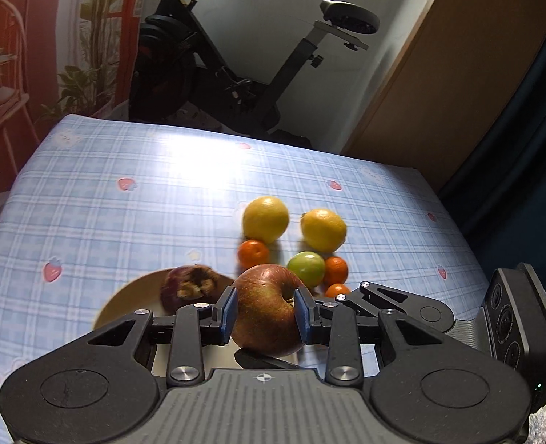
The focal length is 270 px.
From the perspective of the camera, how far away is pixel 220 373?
60mm

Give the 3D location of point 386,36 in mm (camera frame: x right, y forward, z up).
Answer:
(432, 779, 694)

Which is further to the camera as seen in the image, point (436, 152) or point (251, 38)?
point (251, 38)

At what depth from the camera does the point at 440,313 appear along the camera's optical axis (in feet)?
0.561

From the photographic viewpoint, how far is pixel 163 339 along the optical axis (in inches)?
3.51

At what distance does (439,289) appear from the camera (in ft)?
1.347

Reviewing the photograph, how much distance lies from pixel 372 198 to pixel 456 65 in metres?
0.428

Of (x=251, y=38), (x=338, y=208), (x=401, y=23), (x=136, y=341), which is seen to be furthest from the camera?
(x=251, y=38)

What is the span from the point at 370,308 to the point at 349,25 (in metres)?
0.913

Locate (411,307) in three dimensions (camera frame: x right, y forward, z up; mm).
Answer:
(109, 185, -66)

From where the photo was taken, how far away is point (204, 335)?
9.6 centimetres

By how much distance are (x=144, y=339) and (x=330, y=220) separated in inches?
11.54

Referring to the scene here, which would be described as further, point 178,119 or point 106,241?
point 178,119

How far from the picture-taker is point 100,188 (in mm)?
313

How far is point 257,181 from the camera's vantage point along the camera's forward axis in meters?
0.425

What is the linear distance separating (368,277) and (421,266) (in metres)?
0.140

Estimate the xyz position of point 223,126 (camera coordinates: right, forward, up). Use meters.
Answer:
(-0.220, 1.154, 0.432)

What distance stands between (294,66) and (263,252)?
832 millimetres

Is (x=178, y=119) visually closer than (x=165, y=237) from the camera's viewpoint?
No

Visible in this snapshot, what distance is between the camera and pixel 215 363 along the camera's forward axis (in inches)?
9.06

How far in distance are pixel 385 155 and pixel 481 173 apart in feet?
0.988

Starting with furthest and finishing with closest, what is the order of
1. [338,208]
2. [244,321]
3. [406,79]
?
[406,79]
[338,208]
[244,321]

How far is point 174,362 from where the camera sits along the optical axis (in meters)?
0.064
